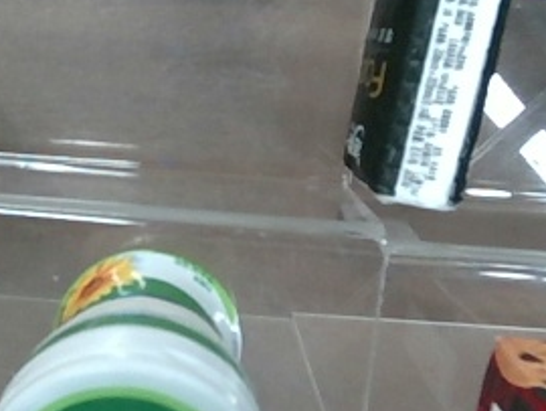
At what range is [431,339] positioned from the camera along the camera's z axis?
23.0cm

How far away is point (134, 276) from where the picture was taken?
19.3 centimetres

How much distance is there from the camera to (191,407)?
0.134 metres

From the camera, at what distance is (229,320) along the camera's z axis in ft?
0.676

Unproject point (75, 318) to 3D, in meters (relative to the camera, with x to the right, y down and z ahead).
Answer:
(-0.043, 0.024, 0.165)

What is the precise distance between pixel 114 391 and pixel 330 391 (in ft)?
0.363

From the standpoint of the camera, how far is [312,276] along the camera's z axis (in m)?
0.224

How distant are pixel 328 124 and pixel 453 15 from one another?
76 mm

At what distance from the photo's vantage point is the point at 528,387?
20.2 cm

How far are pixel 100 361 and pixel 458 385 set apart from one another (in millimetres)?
130

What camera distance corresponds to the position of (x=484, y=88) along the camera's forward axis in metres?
0.223

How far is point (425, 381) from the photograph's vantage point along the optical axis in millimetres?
233

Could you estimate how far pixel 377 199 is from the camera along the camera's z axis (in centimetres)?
24.3

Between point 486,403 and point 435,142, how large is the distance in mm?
72

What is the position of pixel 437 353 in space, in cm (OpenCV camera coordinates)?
(4.6, 4.2, 23.1)

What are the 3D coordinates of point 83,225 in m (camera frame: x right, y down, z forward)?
(-0.054, 0.006, 0.217)

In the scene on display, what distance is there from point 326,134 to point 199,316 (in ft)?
0.395

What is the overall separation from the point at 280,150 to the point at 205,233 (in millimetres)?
76
